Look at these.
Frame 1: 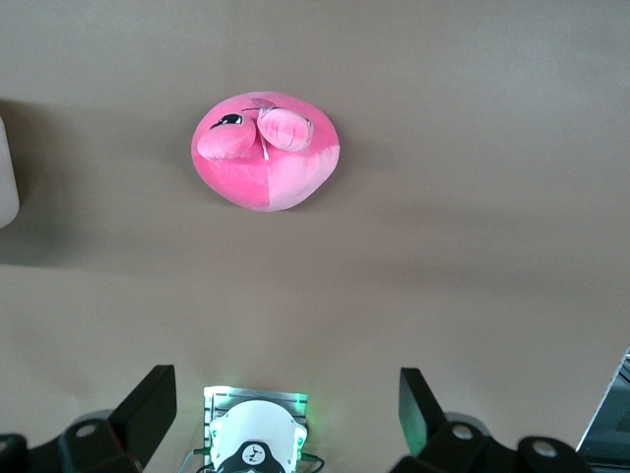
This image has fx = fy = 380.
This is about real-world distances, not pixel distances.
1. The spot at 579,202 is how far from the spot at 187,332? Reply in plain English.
In the real scene, the spot at 187,332 and the spot at 579,202 are separated by 26.9 inches, point to point.
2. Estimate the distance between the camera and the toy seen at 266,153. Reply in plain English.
The toy seen at 266,153 has a depth from the camera of 16.1 inches.
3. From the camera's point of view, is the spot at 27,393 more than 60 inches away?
nope
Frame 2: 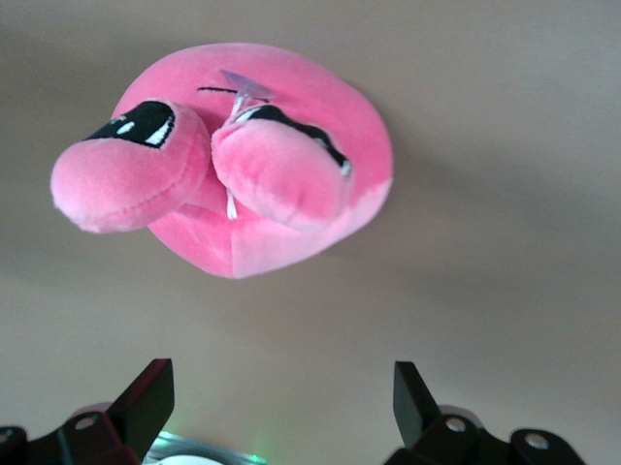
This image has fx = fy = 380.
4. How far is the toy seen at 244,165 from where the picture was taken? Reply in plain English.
The toy seen at 244,165 appears at a camera distance of 5.2 inches.
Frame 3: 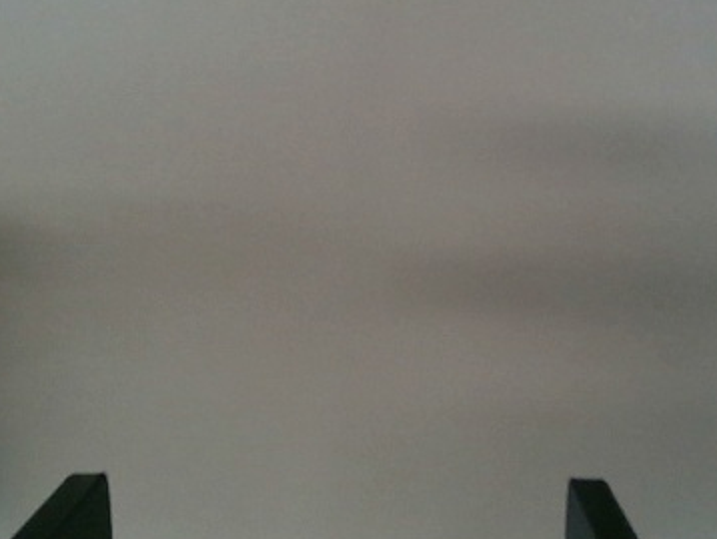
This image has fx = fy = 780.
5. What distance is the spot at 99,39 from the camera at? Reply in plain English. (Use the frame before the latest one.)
The picture puts the spot at 99,39 at a depth of 11.3 inches.
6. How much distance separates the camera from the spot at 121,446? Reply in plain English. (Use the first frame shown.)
The spot at 121,446 sits 4.3 inches from the camera.
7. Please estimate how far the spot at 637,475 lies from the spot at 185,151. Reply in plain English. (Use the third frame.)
Straight-line distance, the spot at 637,475 to the spot at 185,151: 15.5 inches.
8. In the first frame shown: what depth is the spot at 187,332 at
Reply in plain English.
From where the picture was taken, the spot at 187,332 is about 26.4 inches away.
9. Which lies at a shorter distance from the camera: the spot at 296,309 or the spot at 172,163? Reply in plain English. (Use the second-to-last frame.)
In the depth comparison of the spot at 296,309 and the spot at 172,163, the closer one is the spot at 172,163.
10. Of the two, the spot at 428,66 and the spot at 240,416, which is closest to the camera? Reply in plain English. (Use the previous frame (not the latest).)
Between the spot at 428,66 and the spot at 240,416, the one that comes first in depth is the spot at 428,66.
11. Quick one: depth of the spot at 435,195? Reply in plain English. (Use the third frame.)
The picture puts the spot at 435,195 at a depth of 19.4 inches.
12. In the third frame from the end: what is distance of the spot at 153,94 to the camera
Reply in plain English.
The depth of the spot at 153,94 is 20.8 inches.
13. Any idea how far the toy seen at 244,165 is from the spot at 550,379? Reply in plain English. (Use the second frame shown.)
In the real scene, the toy seen at 244,165 and the spot at 550,379 are separated by 17.6 inches, point to point.
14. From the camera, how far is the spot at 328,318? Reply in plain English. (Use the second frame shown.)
The spot at 328,318 has a depth from the camera of 15.8 inches.
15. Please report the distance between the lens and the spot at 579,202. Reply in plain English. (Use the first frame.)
Seen from the camera, the spot at 579,202 lies at a depth of 23.4 inches.
